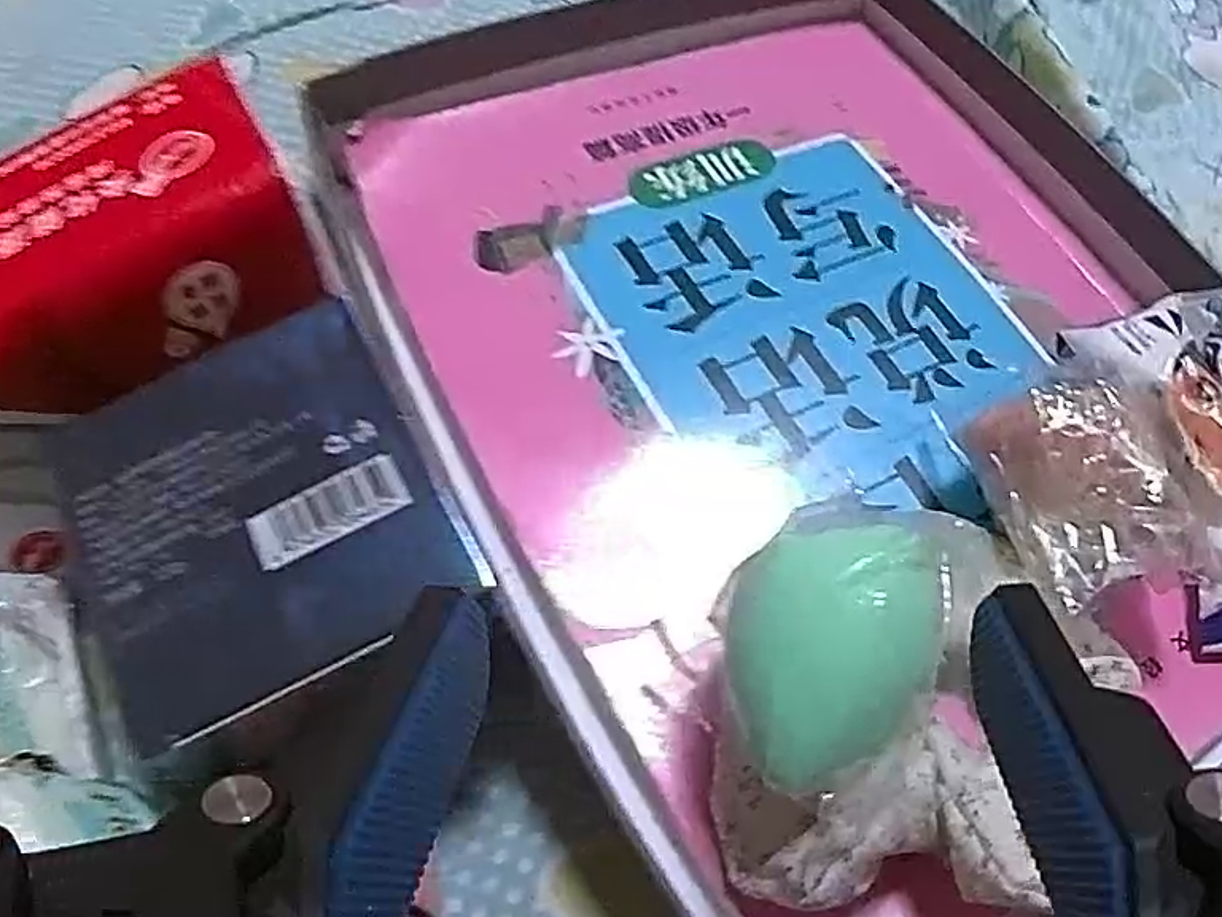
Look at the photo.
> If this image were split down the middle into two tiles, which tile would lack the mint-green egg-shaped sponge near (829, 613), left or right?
left
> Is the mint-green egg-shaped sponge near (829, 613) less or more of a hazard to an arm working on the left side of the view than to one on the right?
less
